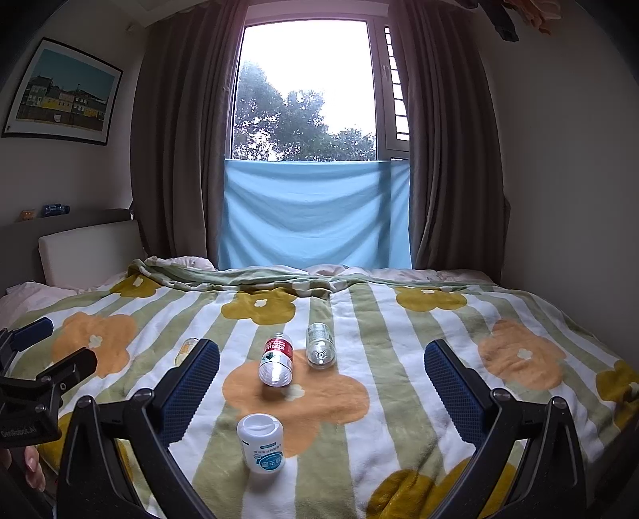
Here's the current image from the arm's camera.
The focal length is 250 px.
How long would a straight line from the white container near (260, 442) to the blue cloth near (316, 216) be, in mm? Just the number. 1145
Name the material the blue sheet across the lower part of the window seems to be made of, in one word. fabric
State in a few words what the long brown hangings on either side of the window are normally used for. blocking light and giving privacy
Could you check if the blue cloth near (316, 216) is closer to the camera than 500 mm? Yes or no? no
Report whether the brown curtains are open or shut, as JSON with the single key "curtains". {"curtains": "open"}
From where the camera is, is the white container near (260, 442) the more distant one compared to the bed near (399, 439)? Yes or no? no
